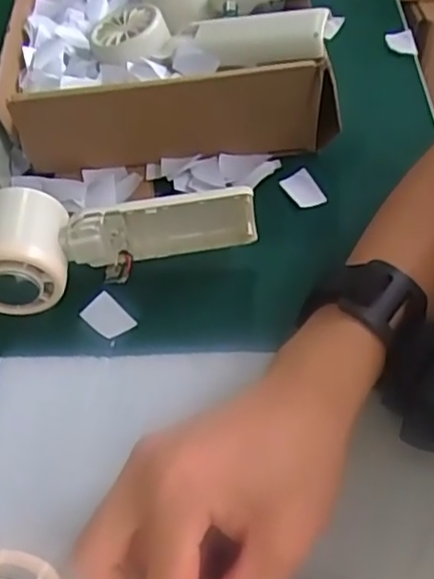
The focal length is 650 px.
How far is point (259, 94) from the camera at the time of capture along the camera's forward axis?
15.99 inches

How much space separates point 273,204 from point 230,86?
7.8 cm

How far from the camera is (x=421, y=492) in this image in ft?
0.99

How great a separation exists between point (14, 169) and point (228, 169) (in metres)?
0.15

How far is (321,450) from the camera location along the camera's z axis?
259 millimetres

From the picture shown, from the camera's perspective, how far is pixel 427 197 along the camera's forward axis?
0.33 meters

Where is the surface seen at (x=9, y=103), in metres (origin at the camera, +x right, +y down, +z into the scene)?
(-0.126, -0.113, 0.388)

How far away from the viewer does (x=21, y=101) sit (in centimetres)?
38.7

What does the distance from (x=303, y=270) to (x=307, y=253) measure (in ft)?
0.04

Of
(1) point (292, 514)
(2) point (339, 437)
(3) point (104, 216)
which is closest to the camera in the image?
(1) point (292, 514)

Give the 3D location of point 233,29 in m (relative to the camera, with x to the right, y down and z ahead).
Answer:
(0.011, -0.172, 0.422)

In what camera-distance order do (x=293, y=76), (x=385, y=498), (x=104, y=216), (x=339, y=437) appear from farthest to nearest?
(x=293, y=76) > (x=104, y=216) > (x=385, y=498) > (x=339, y=437)

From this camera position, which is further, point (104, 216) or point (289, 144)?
point (289, 144)

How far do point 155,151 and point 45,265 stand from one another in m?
0.13

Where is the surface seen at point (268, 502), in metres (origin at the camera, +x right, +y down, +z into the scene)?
(0.019, 0.077, 0.239)

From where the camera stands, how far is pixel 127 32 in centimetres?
43.0

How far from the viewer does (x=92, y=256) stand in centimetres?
37.3

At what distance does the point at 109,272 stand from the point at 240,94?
13.9 centimetres

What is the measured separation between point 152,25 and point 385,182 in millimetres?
193

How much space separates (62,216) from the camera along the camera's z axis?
1.240ft

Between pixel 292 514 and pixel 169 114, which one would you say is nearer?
pixel 292 514

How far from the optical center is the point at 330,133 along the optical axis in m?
0.44
